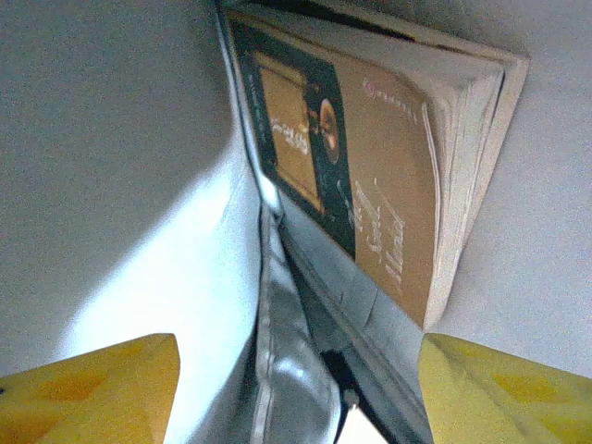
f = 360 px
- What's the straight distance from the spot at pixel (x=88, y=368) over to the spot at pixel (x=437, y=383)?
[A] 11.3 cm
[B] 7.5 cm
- B
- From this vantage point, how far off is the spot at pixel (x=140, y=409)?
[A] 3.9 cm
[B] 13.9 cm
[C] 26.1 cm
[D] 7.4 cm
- D
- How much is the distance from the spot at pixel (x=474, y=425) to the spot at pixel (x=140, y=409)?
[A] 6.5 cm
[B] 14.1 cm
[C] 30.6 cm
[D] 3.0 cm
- A
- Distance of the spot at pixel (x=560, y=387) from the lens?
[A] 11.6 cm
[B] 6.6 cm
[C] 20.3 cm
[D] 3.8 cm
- B
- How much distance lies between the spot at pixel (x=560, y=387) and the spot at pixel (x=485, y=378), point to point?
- 1.3 cm
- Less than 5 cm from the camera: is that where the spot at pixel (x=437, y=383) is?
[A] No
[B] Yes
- A
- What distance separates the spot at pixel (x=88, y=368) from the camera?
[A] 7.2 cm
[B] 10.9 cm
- A
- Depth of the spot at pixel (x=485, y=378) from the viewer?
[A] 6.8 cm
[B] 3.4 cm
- A
